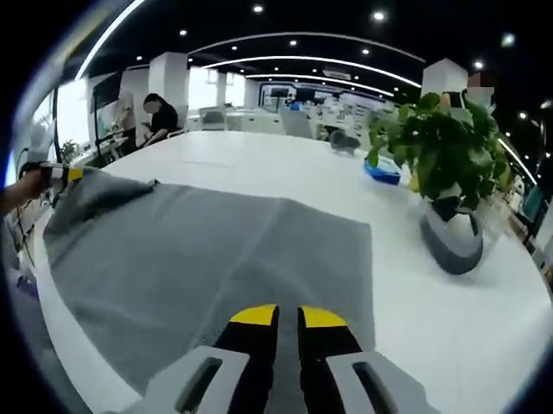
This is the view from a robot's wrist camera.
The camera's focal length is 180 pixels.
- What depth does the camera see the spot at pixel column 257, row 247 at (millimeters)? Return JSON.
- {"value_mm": 238}
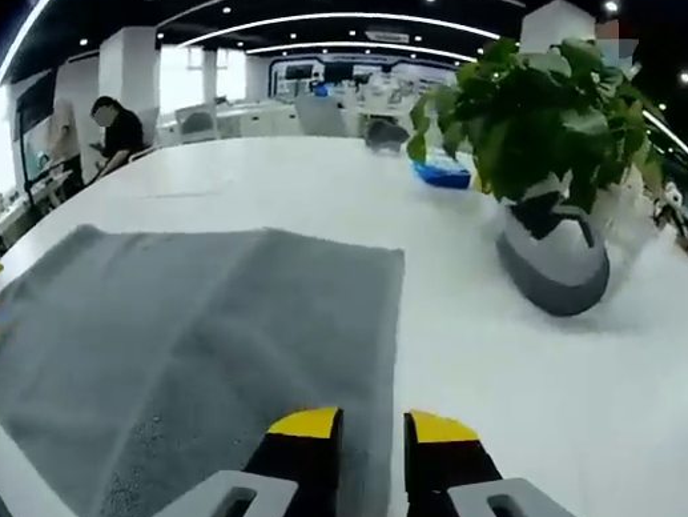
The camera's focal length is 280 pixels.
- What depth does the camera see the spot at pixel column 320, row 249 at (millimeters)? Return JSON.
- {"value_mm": 315}
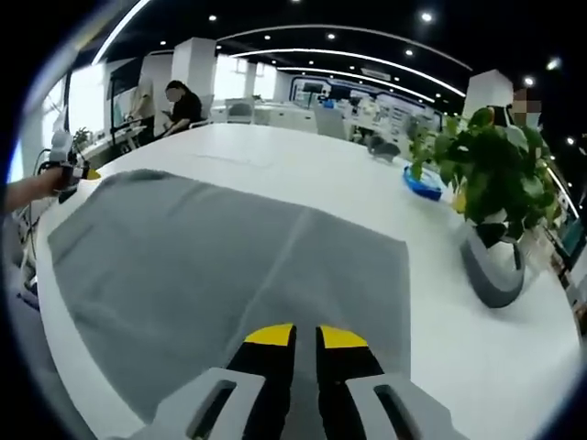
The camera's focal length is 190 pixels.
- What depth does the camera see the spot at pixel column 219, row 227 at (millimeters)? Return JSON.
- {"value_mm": 255}
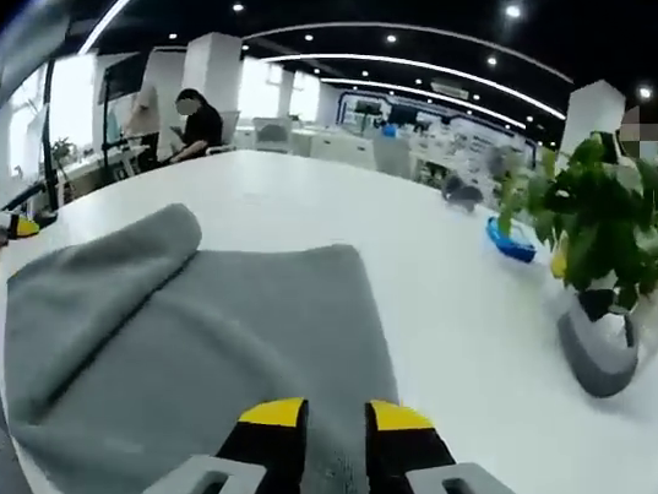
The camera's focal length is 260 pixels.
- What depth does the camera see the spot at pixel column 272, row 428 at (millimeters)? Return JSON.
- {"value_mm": 74}
